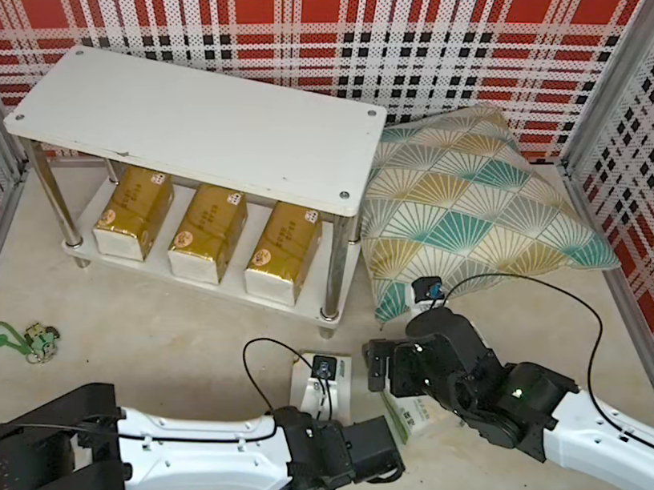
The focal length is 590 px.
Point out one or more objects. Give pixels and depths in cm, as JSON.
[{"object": "green figure keychain", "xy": [38, 343], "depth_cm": 95.4}, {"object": "green gold patterned cushion", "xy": [454, 197], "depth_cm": 95.3}, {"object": "white two-tier shelf", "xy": [248, 192], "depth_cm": 73.9}]
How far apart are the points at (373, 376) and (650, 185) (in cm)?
66.8
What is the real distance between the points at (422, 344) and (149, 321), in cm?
53.4
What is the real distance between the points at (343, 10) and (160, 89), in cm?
37.3
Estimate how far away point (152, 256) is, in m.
1.000
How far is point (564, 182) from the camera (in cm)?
121.7
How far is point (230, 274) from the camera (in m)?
0.977
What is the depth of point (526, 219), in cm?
94.0
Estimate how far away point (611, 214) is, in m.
1.153
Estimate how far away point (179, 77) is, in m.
0.878
